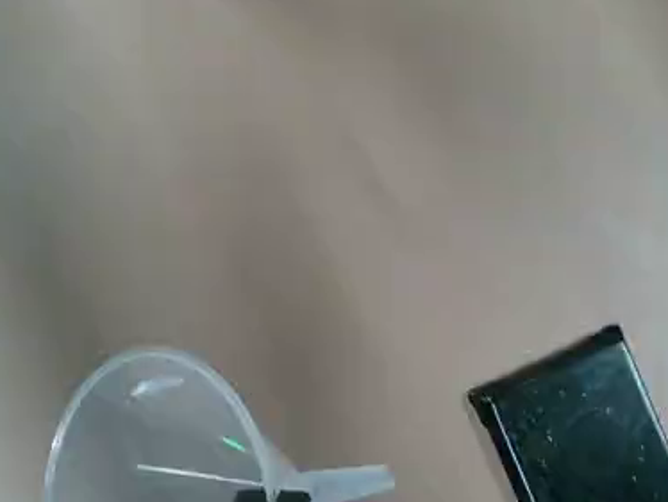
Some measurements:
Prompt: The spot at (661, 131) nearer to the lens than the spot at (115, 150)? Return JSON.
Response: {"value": false}

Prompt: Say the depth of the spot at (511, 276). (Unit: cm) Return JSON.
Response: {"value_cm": 54.4}

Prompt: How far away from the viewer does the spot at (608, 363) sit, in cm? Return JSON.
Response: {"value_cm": 54.1}

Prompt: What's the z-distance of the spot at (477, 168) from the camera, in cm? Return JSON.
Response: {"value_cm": 55.3}

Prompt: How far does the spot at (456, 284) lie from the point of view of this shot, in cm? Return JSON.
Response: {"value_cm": 53.5}

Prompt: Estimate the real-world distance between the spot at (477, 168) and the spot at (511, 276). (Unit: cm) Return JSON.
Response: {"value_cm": 8.8}

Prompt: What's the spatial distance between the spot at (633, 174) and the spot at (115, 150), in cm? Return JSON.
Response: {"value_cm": 40.8}

